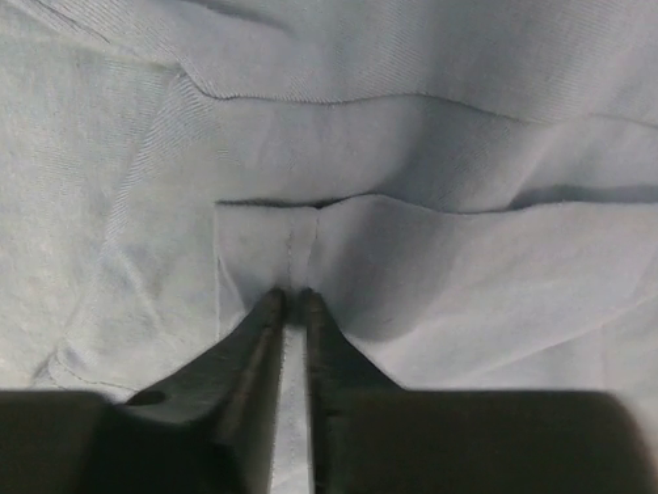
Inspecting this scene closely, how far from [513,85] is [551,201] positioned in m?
0.050

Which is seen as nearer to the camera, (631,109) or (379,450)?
(379,450)

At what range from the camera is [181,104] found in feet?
0.350

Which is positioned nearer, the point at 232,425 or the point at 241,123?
the point at 232,425

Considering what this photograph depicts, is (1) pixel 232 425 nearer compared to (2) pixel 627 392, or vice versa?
(1) pixel 232 425

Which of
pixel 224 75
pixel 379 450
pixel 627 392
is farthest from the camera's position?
pixel 627 392

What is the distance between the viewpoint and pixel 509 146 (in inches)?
4.71

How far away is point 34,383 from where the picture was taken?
0.495 feet

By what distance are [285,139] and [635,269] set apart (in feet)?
0.388

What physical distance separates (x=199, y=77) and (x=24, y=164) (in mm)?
50

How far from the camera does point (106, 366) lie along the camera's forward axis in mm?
150

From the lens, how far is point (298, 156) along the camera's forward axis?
0.387 ft

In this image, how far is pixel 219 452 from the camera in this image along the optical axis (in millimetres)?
63

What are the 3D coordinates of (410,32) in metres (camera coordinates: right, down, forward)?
(0.018, -0.047, 0.112)

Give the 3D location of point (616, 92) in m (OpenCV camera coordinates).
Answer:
(0.075, -0.040, 0.135)

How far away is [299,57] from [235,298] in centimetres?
6.5

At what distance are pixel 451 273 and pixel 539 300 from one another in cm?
4.0

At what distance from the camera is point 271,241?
0.131 m

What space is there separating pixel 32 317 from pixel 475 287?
124 millimetres

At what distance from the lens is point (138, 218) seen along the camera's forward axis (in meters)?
0.127

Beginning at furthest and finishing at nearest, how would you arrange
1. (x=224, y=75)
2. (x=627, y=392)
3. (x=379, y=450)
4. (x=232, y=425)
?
(x=627, y=392)
(x=224, y=75)
(x=232, y=425)
(x=379, y=450)

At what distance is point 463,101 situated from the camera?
4.60 inches

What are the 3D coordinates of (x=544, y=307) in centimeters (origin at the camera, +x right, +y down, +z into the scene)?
(6.6, 1.9, 16.1)
